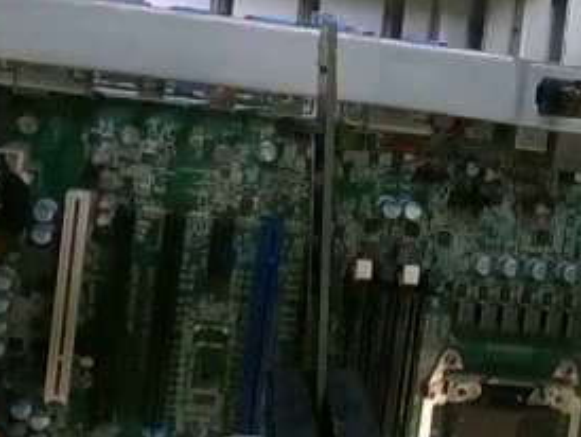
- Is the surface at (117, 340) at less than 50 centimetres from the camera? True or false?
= True.
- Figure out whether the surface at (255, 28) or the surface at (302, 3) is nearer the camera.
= surface at (255, 28)
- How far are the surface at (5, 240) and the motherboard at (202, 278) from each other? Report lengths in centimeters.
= 10.3
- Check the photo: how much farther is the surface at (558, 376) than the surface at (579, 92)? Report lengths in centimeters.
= 17.7
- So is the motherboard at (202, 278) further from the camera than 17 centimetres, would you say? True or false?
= True.
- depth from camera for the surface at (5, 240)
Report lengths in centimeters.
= 27.6
